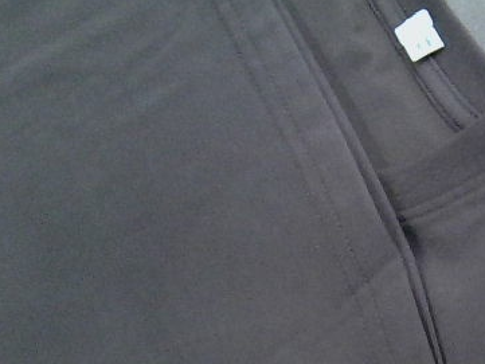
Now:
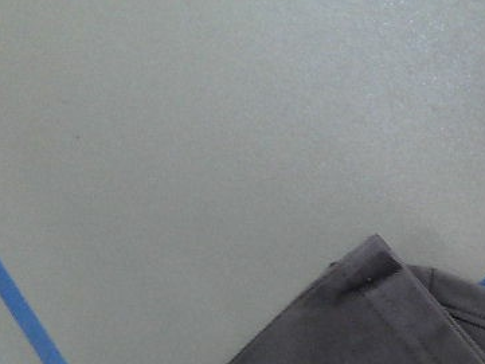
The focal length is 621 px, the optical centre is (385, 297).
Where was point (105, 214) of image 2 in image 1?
out of view
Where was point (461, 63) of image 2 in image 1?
out of view
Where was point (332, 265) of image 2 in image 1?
out of view
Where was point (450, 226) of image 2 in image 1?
out of view
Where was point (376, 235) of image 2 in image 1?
out of view
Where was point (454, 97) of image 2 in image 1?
out of view
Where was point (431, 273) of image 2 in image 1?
out of view
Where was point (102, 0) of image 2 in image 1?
out of view
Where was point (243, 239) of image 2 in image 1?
out of view
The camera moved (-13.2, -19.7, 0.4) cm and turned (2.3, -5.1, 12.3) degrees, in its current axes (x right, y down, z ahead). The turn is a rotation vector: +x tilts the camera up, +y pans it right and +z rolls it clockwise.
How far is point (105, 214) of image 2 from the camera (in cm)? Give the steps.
Same point in image 1: out of view, so can't triangulate
Depth ≈ 29.9 cm
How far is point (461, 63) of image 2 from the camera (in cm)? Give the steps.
Same point in image 1: out of view, so can't triangulate
Depth ≈ 27.5 cm
